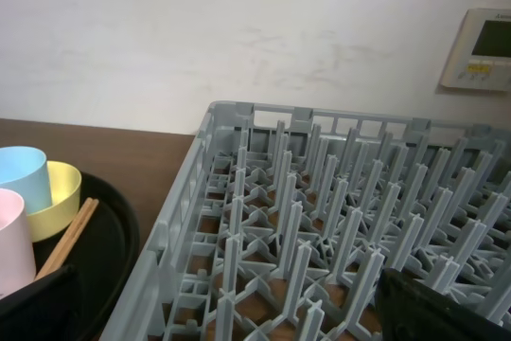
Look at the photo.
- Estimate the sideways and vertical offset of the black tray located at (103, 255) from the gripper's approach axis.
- left by 0.135 m / down by 0.149 m
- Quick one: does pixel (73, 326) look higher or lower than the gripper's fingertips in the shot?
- lower
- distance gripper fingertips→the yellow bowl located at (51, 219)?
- ~0.308 m
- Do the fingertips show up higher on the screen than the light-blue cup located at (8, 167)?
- no
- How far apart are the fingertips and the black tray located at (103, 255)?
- ~0.275 m
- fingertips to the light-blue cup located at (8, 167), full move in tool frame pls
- left by 0.246 m / down by 0.067 m / forward by 0.236 m
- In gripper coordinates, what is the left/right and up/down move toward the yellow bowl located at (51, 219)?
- left by 0.195 m / down by 0.117 m
